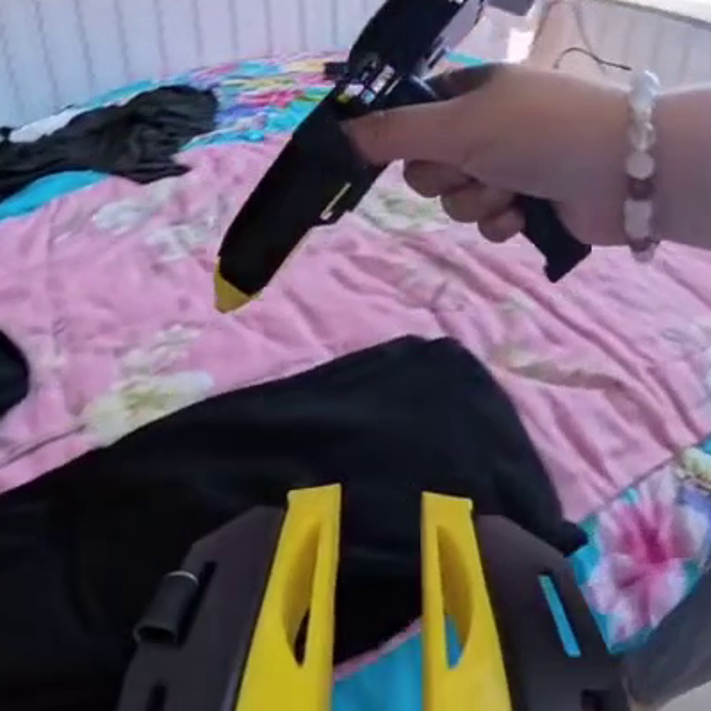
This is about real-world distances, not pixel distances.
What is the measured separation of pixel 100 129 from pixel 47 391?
95.1 cm

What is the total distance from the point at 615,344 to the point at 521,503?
234 millimetres

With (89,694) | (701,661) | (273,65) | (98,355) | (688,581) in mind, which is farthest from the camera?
(273,65)

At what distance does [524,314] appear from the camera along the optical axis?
46.6 centimetres

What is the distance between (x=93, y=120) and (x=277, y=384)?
47.04 inches

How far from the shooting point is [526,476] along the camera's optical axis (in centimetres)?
27.6

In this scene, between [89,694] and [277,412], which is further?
[277,412]

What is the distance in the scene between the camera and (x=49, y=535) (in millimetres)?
263

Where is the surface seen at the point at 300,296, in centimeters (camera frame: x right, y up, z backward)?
(-5.4, 5.9, -50.3)

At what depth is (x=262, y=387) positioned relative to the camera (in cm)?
34.8

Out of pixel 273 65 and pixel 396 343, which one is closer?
pixel 396 343

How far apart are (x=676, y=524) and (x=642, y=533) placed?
42mm

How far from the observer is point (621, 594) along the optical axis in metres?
0.311

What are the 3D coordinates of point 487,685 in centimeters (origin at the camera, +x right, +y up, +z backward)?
(2.0, -5.0, -6.4)

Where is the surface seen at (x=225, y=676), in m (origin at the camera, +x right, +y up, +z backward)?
(-0.021, -0.048, -0.065)

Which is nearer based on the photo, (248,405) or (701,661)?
(248,405)

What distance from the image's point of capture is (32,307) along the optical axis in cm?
51.3

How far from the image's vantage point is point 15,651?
8.27 inches

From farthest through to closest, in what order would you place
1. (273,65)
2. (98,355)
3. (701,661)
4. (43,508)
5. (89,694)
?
(273,65)
(701,661)
(98,355)
(43,508)
(89,694)

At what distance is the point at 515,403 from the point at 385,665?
0.218 metres

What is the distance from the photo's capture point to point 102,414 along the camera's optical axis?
37.0 cm

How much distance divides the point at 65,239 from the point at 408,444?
60.9cm

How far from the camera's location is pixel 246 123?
106.7 centimetres
